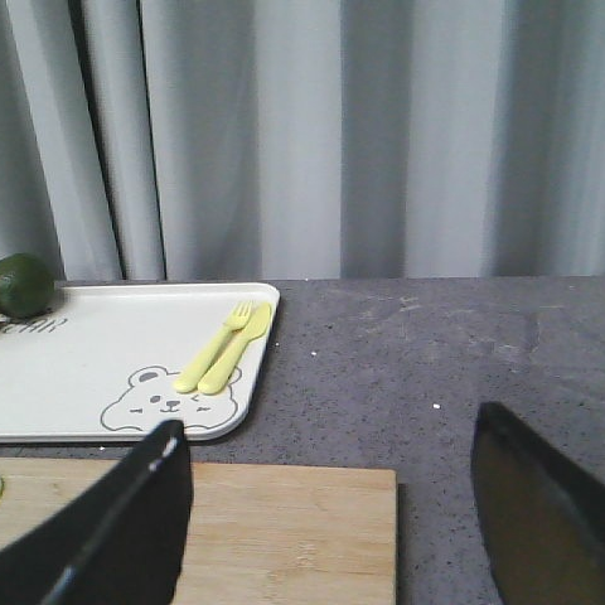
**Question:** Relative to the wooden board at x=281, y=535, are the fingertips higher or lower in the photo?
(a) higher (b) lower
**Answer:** a

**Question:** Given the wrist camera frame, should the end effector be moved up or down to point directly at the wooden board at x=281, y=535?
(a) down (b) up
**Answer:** a

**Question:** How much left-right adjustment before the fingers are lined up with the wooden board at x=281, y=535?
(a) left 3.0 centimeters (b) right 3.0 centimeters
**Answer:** a

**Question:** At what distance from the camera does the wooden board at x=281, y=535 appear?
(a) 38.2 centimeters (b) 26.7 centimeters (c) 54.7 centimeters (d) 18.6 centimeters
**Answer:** a

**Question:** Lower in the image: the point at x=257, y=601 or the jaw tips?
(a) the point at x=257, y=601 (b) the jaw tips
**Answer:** a

